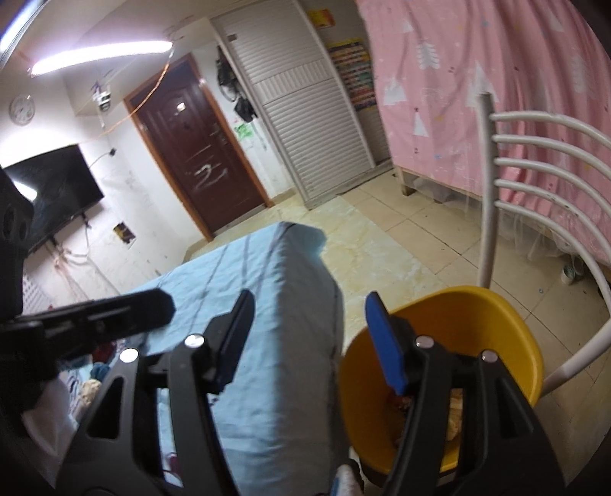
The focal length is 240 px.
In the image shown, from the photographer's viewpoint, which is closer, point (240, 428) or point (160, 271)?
point (240, 428)

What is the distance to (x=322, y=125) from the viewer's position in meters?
1.831

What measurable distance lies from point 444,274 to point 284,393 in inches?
42.78

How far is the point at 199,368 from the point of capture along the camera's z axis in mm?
62

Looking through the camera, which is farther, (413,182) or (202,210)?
(202,210)

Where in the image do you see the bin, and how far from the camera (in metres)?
[477, 324], 0.248 metres

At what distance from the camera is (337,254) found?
1.489m

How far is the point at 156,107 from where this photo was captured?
1857mm

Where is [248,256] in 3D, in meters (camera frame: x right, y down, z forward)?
(-0.083, 0.022, 0.311)

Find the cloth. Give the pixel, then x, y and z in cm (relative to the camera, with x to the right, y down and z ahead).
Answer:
[267,305], at (-4.0, 6.3, 22.1)

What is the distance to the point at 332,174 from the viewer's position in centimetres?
206.1

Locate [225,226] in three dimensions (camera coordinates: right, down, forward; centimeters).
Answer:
(-100.7, -17.7, 268.5)

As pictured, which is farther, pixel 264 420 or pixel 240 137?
pixel 240 137

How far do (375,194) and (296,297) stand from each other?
1.783 metres

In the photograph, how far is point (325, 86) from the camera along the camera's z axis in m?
1.677

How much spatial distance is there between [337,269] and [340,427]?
3.898ft

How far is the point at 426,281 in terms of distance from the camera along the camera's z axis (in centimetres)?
102.5

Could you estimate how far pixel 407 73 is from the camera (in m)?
0.987

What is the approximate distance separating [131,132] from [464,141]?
9.722 ft
